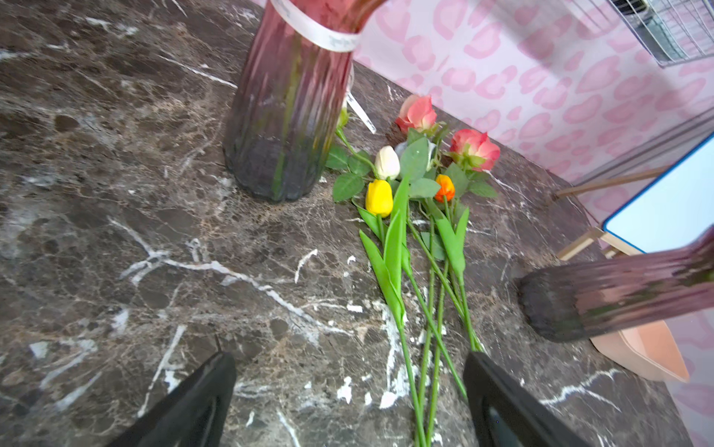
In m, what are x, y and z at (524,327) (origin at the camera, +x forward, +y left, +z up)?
(0.366, -0.257, -0.143)

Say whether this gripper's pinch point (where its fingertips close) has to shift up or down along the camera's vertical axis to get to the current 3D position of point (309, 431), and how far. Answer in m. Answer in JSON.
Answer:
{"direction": "down", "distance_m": 0.107}

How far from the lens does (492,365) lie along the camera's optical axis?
86 millimetres

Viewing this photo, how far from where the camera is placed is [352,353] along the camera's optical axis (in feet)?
0.795

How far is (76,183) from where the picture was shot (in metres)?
0.203

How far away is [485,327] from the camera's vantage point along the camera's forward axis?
1.089 ft

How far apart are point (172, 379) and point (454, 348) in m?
0.281

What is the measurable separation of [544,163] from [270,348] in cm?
82.4

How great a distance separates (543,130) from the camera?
0.615 metres

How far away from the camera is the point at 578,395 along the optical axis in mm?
358

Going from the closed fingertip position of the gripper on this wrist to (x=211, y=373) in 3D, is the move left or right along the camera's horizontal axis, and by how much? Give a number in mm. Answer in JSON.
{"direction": "left", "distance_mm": 43}

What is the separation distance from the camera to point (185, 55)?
0.305 meters

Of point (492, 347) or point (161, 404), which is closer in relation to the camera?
point (161, 404)

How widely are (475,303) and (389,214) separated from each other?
16.6 cm

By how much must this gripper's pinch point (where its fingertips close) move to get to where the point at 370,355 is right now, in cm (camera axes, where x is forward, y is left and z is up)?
(15.4, -2.1, -7.4)

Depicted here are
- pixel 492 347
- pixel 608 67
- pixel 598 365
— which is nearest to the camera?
pixel 492 347

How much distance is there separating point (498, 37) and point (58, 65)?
622 mm

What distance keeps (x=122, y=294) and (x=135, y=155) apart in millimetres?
121

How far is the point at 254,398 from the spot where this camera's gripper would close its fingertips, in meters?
0.146

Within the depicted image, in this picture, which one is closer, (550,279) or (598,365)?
(550,279)

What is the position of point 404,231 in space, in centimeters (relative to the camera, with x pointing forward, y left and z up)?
(31.1, -6.9, -1.0)

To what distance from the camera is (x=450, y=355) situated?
0.290 meters

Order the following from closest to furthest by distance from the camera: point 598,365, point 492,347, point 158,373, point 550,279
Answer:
1. point 158,373
2. point 492,347
3. point 550,279
4. point 598,365

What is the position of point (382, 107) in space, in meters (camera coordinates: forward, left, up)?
(0.443, -0.060, 0.190)

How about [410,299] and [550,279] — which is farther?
[550,279]

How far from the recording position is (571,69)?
0.502 meters

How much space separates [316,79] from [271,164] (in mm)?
79
